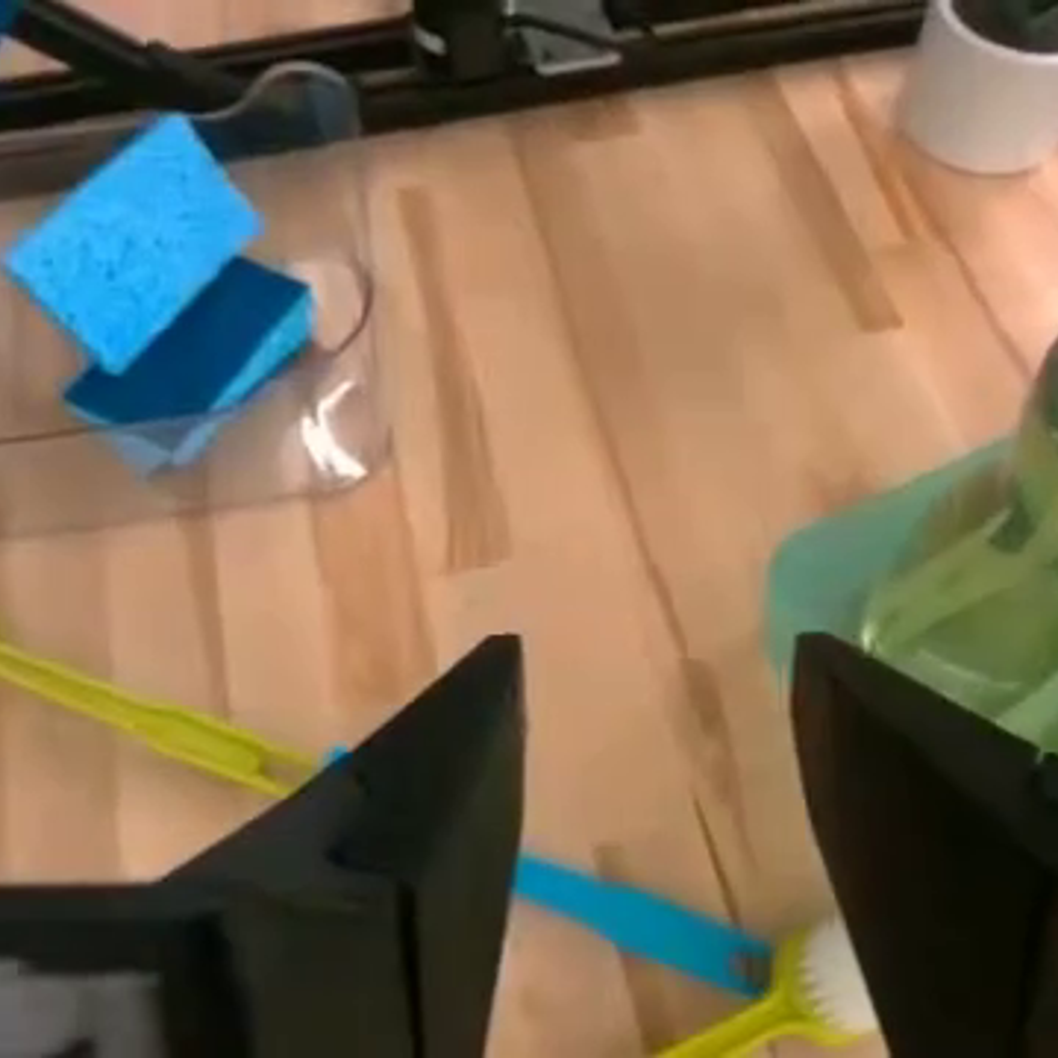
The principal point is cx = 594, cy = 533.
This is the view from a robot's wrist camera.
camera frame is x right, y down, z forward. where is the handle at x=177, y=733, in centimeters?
(-16.2, 8.4, 37.6)
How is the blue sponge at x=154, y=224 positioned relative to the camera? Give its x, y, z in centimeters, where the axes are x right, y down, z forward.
(-19.4, -13.2, 42.4)
